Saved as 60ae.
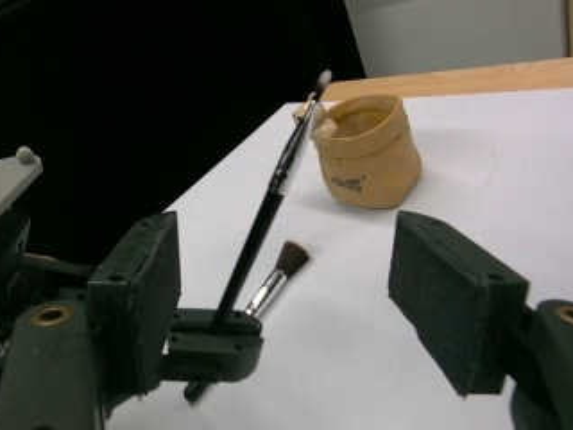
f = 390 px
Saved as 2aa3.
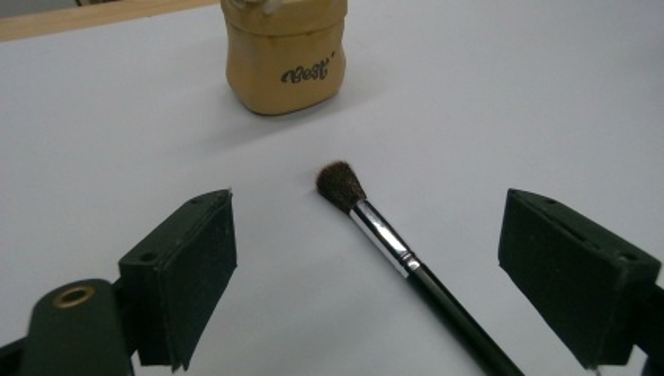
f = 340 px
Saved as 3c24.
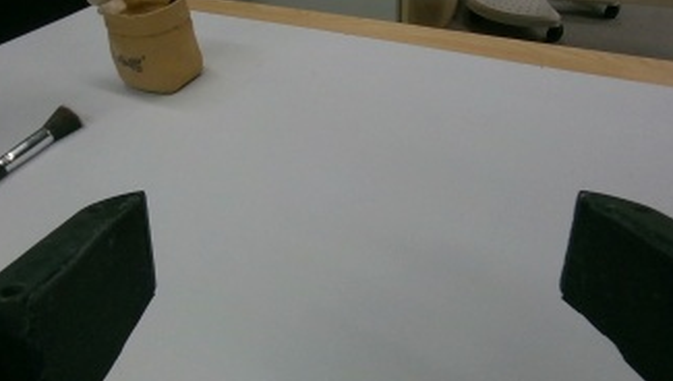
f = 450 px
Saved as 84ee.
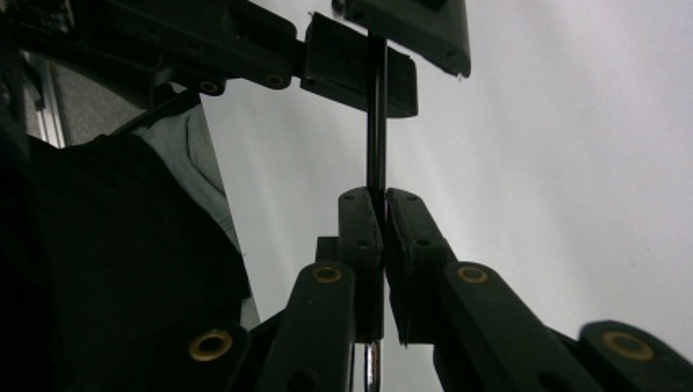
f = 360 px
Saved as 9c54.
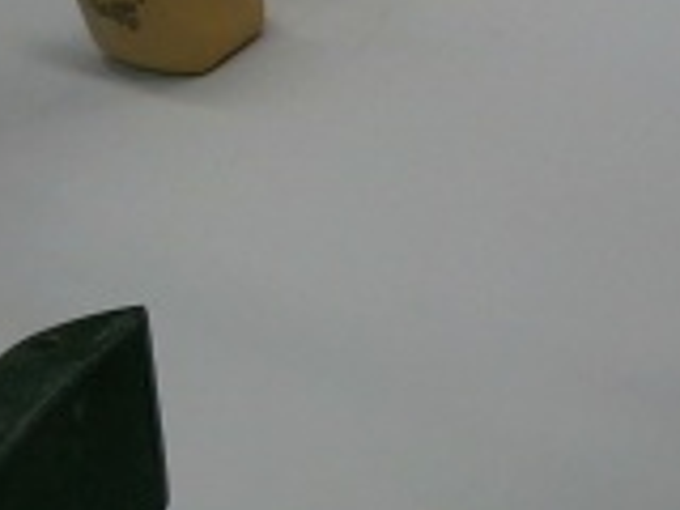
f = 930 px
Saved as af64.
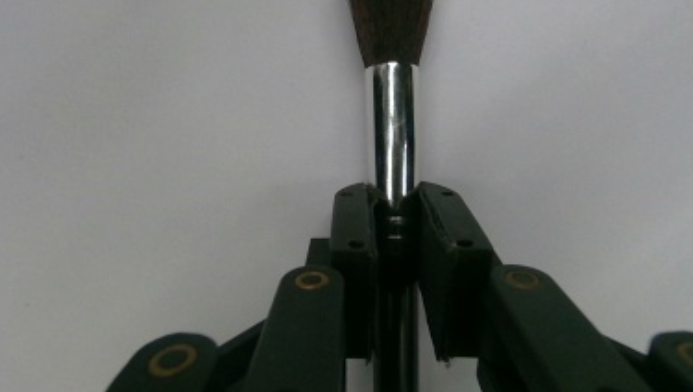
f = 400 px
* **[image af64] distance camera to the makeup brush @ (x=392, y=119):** 0.082 m
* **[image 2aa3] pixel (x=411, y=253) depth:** 0.169 m
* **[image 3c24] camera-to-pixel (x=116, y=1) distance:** 0.382 m
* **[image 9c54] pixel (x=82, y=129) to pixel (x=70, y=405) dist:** 0.356 m
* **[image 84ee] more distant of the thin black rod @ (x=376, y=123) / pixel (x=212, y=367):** The thin black rod @ (x=376, y=123)
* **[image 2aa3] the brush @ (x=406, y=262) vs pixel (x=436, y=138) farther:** Pixel (x=436, y=138)
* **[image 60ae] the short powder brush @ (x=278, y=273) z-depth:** 0.322 m
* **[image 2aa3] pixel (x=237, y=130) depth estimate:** 0.231 m
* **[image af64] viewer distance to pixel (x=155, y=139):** 0.108 m
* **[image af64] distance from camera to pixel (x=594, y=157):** 0.105 m
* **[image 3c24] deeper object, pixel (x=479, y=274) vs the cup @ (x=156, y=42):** The cup @ (x=156, y=42)
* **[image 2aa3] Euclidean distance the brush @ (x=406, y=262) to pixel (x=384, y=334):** 0.035 m
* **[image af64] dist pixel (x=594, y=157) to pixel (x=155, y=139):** 0.117 m
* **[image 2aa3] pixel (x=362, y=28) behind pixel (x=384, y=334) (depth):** 0.170 m
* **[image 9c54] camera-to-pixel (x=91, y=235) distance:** 0.355 m
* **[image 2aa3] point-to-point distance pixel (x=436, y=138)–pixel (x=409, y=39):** 0.132 m
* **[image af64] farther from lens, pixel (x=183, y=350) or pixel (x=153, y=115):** Pixel (x=153, y=115)
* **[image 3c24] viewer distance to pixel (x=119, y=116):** 0.390 m
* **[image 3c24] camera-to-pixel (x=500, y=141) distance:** 0.332 m
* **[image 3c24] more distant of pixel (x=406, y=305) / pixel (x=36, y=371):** Pixel (x=406, y=305)
